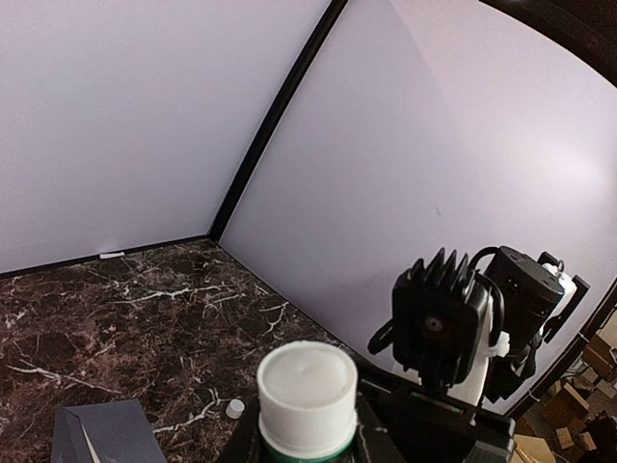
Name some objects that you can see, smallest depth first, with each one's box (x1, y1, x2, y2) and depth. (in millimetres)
white bottle cap: [257, 341, 358, 459]; 61 mm
gray box: [51, 399, 166, 463]; 322 mm

